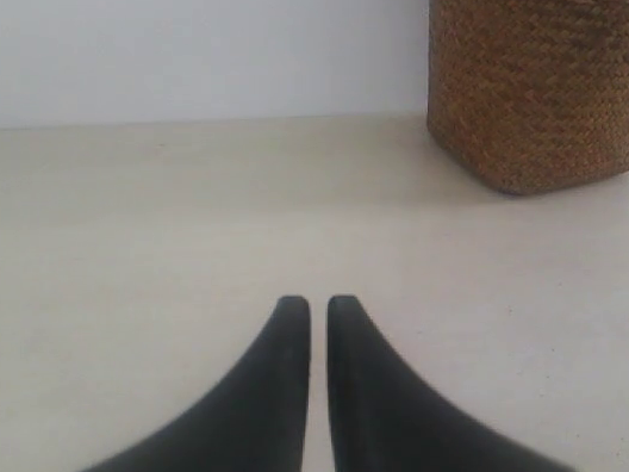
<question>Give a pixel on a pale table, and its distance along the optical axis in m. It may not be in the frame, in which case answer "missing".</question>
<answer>(123, 252), 0.461 m</answer>
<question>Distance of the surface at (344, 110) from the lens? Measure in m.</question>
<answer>It's 0.679 m away.</answer>
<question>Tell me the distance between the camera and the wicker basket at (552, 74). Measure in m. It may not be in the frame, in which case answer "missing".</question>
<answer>Approximately 0.458 m.</answer>
